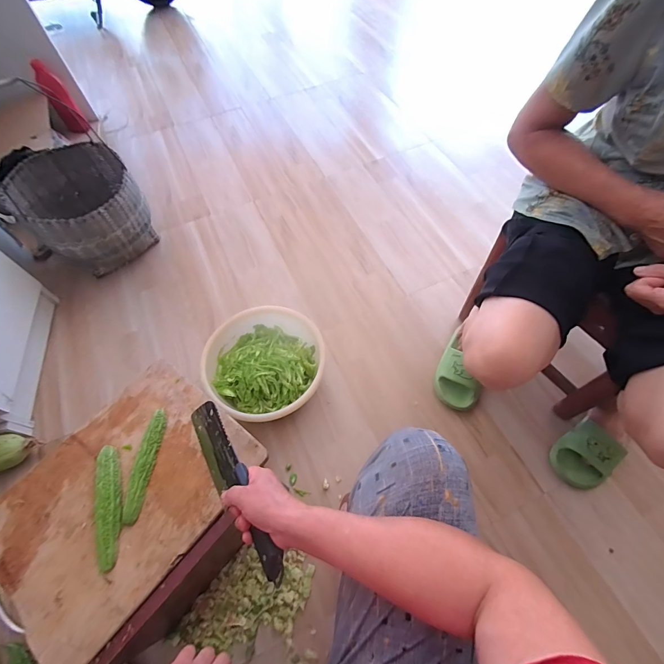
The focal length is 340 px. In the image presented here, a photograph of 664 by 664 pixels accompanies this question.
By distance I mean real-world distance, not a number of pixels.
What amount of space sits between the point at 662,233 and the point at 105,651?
0.961 meters

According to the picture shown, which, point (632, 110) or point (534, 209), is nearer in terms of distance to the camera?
point (632, 110)

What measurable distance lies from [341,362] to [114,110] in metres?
1.481

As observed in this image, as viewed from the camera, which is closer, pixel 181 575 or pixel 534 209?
pixel 181 575

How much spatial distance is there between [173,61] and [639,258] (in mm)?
2008

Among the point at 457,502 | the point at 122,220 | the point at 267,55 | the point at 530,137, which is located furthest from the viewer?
the point at 267,55

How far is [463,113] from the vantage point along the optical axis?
4.736ft

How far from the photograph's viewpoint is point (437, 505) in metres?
0.364

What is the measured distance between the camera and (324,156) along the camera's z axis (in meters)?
1.301

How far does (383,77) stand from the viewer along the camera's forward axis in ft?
5.274

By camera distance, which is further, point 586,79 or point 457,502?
point 586,79

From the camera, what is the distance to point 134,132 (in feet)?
4.589

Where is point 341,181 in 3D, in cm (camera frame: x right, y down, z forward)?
(3.6, -52.9, 123.9)

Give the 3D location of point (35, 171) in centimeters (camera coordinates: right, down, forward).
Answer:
(-83.7, -44.8, 98.8)

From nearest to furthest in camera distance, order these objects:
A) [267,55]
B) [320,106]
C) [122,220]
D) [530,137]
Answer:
[530,137] < [122,220] < [320,106] < [267,55]

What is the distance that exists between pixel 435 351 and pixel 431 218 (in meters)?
0.493

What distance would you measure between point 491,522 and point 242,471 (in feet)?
1.878

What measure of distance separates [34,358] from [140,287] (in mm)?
316

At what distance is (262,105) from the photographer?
1450mm

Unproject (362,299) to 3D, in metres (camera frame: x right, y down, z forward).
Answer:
(0.089, -0.091, 0.999)

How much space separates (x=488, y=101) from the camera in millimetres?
1486

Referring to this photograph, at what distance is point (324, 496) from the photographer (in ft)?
2.401

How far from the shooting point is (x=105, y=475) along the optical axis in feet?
1.717
